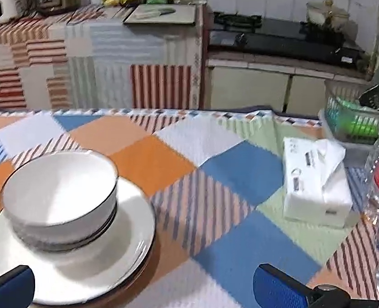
**Question:** Does point (219, 36) sit beyond the 60 centimeters mark from the camera? Return JSON.
**Answer:** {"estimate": true}

**Question:** Does the white tissue pack @ (316, 185) sit beyond the 20 centimeters mark from the camera? Return JSON.
**Answer:** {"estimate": true}

**Question:** Does point (185, 203) sit beyond the 25 centimeters mark from the camera? Return JSON.
**Answer:** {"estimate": true}

**Question:** Does point (68, 128) sit beyond the 100 centimeters mark from the camera? Return JSON.
**Answer:** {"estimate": false}

**Question:** Does point (110, 183) sit beyond the 70 centimeters mark from the camera? Return JSON.
**Answer:** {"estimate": false}

**Question:** Does point (24, 169) sit beyond the 60 centimeters mark from the camera? Return JSON.
**Answer:** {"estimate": false}

**Question:** checking depth order, point (308, 278) or point (274, 25) nearer the camera? Return JSON.
**Answer:** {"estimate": "point (308, 278)"}

**Question:** If you measured straight from the white tissue pack @ (316, 185) to point (24, 169) with a ruler, what would you get, in cm? Return JSON.
**Answer:** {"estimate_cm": 36.6}

